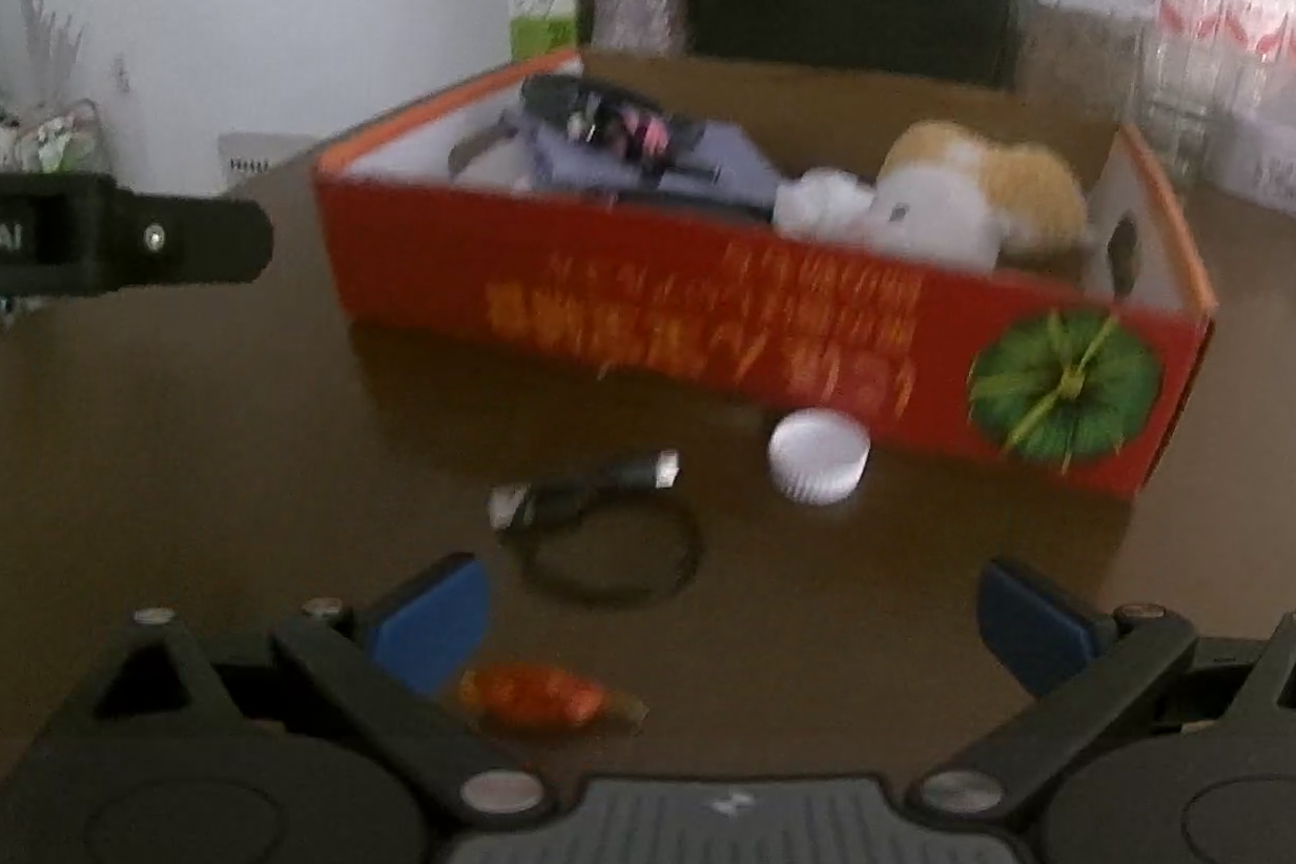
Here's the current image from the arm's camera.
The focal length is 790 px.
Input: would the white cap seen at (818, 451) be more than 5 cm across
Write 1 for yes and 0 for no.
Output: 0
Input: Is it the box seen at (1069, 374) or the tan plush toy seen at (1040, 208) that's farther from the camera?
Output: The tan plush toy
